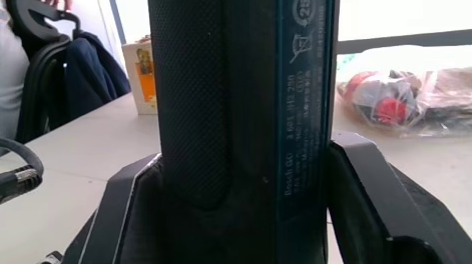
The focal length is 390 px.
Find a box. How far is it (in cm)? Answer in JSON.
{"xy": [139, 62], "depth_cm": 66.4}
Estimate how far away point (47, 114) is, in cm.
88.7
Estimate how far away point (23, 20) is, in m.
0.867
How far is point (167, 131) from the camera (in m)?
0.076
